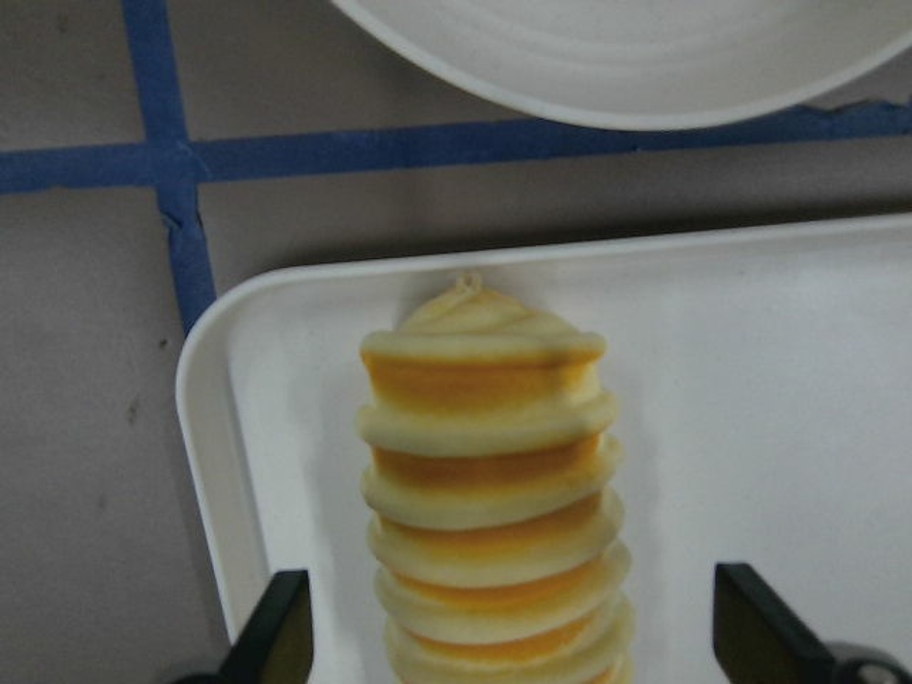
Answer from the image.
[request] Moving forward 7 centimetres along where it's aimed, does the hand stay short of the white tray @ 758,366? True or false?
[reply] false
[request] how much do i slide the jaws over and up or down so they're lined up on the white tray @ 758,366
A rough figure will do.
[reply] right 7 centimetres, then up 5 centimetres
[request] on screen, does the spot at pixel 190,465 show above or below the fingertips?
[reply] above
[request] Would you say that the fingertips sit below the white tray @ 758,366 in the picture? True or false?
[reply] true
